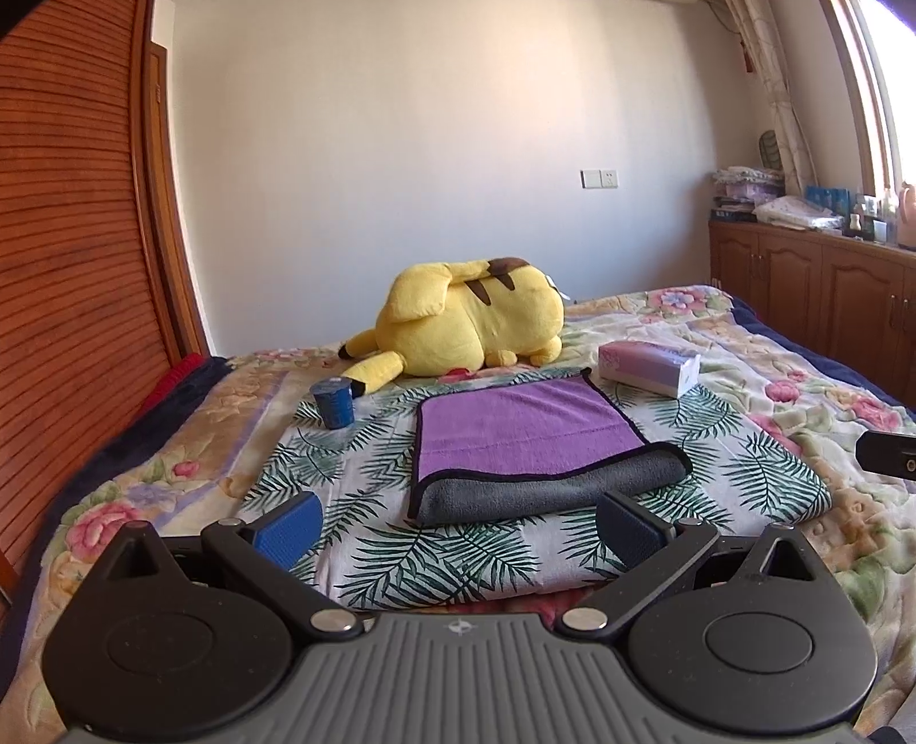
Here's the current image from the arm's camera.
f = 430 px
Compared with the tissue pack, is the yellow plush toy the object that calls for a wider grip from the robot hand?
Yes
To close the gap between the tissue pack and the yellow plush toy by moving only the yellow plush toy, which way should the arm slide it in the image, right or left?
Right
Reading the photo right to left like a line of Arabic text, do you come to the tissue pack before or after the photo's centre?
Before
